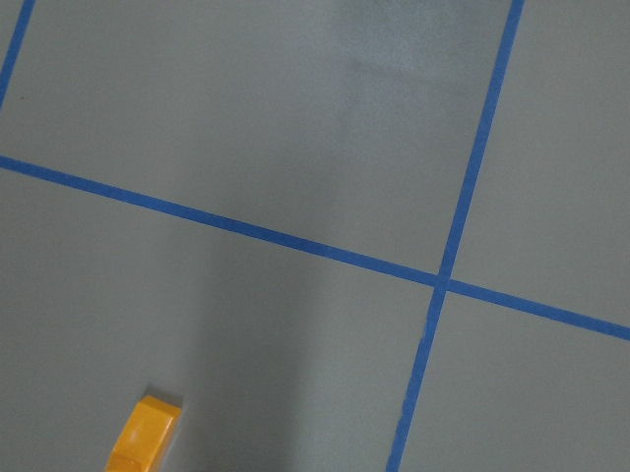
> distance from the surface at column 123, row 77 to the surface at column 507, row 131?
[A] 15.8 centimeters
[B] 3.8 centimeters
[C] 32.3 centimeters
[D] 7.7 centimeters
C
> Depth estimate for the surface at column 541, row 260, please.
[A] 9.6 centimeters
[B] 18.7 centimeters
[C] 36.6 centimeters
C
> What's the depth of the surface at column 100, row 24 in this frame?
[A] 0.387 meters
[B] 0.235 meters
A
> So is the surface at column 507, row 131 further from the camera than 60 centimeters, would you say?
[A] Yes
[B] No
B
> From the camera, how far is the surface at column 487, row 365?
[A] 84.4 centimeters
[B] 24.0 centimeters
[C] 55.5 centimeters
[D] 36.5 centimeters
D
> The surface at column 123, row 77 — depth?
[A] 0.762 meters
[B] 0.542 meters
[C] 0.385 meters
C
